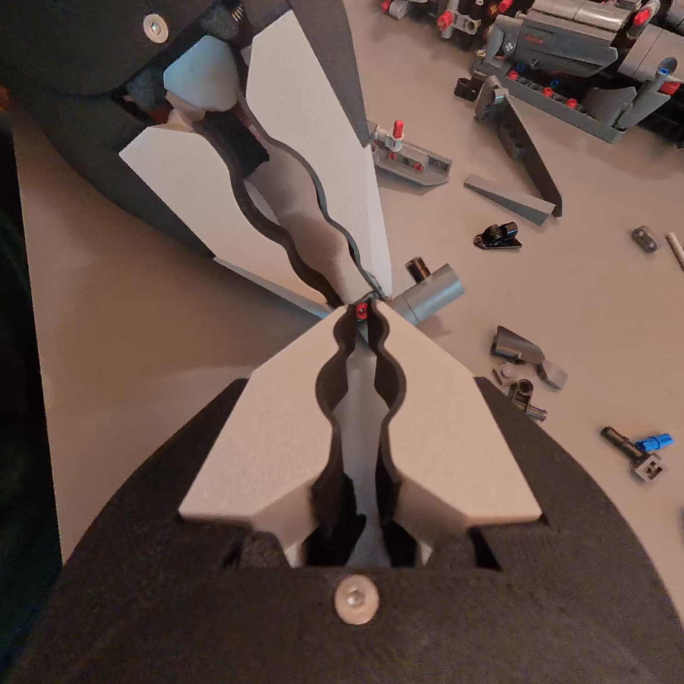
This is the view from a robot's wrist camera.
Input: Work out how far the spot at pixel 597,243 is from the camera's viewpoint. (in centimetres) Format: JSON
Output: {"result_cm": 19}
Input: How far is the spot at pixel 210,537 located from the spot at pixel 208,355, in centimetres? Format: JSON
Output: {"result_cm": 12}
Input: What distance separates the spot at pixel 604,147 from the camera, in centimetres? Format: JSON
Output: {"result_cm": 22}
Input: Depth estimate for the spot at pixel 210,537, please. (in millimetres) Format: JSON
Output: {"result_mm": 61}
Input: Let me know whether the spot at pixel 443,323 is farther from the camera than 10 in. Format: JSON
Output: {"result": false}
